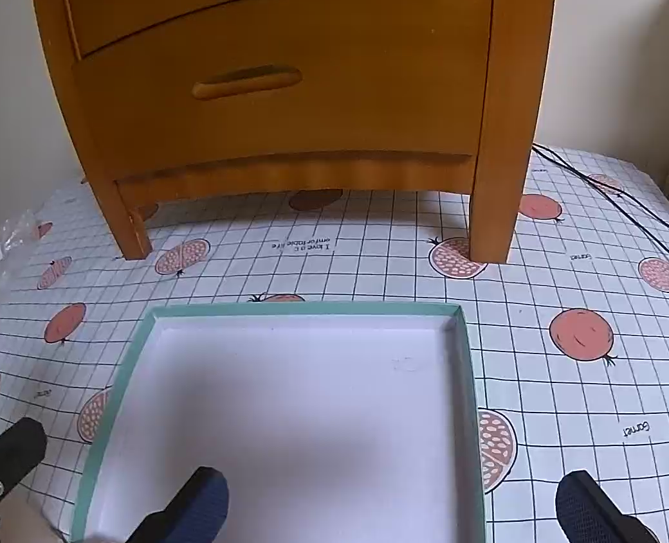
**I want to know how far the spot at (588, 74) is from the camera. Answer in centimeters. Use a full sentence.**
The depth of the spot at (588, 74) is 52.3 cm.

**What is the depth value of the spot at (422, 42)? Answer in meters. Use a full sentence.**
The spot at (422, 42) appears at a camera distance of 0.264 m.

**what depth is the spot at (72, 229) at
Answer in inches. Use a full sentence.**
The camera is separated from the spot at (72, 229) by 21.3 in.

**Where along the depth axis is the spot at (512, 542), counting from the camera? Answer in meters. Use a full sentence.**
The estimated depth of the spot at (512, 542) from the camera is 0.193 m.

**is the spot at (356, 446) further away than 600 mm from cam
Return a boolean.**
false

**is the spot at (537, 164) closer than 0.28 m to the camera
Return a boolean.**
false

